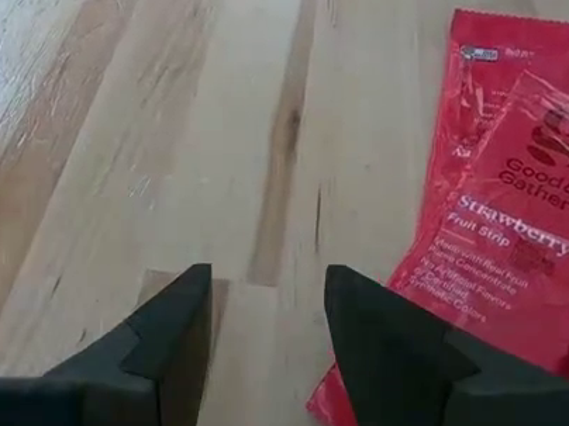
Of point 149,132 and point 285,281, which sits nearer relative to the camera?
point 285,281

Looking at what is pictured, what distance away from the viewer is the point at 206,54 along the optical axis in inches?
7.66

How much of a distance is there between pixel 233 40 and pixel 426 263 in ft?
0.41

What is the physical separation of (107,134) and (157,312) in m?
0.12

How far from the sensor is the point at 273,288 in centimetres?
14.0

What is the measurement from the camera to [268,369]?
0.420 ft

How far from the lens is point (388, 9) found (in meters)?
0.20

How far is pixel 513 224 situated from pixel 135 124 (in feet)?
0.45

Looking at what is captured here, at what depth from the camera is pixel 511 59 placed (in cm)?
18.1

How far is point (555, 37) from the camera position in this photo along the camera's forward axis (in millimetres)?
186

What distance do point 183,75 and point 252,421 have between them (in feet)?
0.45

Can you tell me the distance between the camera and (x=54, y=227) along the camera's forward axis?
0.499ft

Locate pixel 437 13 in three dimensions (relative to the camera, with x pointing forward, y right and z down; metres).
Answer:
(0.202, 0.064, -0.085)

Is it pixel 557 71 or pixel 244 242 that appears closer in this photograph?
pixel 244 242

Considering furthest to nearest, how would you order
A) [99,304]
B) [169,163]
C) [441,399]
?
[169,163] → [99,304] → [441,399]

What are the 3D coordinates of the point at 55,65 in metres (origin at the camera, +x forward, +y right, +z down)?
(0.195, -0.104, -0.068)

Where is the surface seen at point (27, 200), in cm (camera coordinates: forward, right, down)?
(15.8, -9.5, -0.5)

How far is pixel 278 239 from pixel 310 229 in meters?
0.01

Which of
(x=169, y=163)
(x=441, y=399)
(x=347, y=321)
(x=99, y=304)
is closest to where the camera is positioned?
(x=441, y=399)

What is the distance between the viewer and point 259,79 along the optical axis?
0.610 ft

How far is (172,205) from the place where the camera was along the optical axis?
0.511ft

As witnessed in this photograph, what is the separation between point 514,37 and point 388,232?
0.10m

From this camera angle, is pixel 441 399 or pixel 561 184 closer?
pixel 441 399
